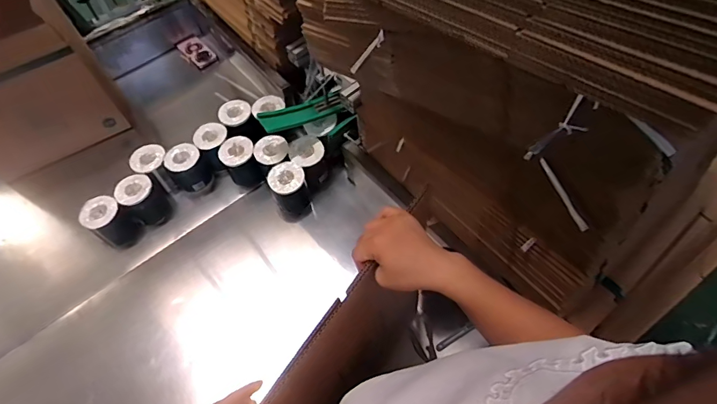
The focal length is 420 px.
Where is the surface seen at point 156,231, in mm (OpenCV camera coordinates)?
(-545, 81, 1143)

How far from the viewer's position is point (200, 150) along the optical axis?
112.6cm

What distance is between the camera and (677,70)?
0.375 m

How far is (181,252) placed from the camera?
3.588 feet

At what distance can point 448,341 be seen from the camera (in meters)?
0.954

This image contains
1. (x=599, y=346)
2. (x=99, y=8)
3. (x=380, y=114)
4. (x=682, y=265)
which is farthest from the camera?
(x=99, y=8)

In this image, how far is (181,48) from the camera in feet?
4.807

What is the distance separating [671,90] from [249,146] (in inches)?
37.01

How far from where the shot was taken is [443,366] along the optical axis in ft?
1.338

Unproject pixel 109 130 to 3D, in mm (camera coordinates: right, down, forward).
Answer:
(-749, -215, 1270)

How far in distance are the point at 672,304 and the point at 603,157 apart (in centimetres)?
96.5

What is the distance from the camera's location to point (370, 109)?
3.037ft

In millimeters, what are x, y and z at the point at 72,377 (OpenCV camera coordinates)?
(-636, 389, 939)

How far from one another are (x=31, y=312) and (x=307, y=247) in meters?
0.739

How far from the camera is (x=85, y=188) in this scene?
130.0 cm

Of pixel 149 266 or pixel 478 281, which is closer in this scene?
pixel 478 281

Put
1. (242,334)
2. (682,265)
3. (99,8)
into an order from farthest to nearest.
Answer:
1. (99,8)
2. (682,265)
3. (242,334)

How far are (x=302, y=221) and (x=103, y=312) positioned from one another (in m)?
0.522

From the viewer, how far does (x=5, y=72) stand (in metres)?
1.068

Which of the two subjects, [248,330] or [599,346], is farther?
[248,330]

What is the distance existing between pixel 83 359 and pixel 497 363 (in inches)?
38.25

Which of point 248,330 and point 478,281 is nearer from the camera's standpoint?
point 478,281

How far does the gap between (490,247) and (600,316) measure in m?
0.277
